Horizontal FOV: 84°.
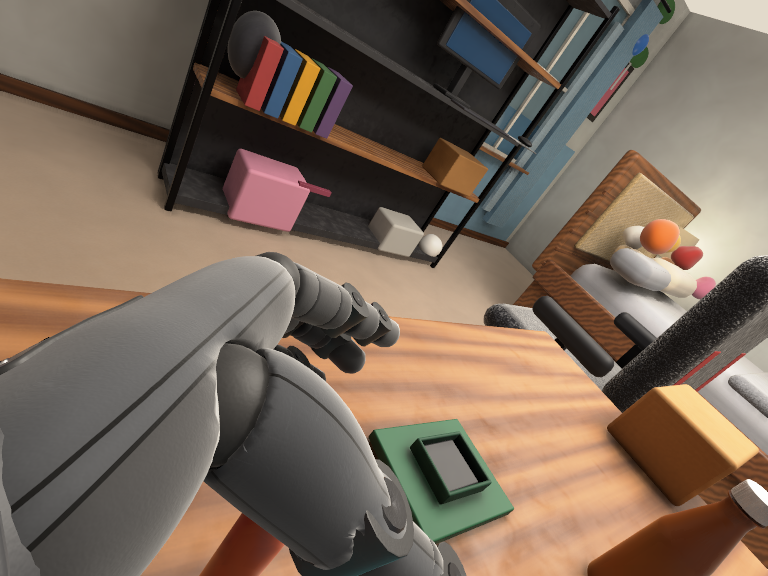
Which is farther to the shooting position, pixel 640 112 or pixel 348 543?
pixel 640 112

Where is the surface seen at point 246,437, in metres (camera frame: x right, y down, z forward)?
(-0.026, 0.029, 0.081)

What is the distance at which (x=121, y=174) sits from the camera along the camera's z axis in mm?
2098

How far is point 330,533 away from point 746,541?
2.875m

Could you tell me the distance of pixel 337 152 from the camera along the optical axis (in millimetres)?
2629

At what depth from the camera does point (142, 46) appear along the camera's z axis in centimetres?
226.6

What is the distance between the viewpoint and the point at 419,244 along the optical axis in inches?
125.89

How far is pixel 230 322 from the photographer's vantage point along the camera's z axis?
9.0 cm

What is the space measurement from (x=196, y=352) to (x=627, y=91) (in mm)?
5131

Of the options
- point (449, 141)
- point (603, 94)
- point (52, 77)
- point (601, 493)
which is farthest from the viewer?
point (603, 94)

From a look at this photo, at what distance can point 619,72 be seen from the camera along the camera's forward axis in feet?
12.388

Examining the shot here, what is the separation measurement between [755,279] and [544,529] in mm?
1041

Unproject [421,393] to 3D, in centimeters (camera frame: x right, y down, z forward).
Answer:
(4.6, 13.1, 52.5)

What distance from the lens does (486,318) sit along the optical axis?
1672 mm

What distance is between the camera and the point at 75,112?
2.313 meters

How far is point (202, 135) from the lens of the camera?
2214 millimetres

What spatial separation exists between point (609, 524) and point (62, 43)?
9.500ft

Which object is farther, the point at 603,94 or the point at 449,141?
the point at 603,94

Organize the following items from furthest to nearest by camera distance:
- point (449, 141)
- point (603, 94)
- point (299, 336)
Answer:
point (603, 94) → point (449, 141) → point (299, 336)

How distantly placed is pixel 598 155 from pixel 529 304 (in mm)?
2235

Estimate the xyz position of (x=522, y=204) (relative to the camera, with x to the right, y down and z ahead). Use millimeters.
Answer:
(1509, -910, 4617)

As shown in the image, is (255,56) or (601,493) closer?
(601,493)

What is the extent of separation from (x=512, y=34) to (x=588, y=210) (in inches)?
45.69
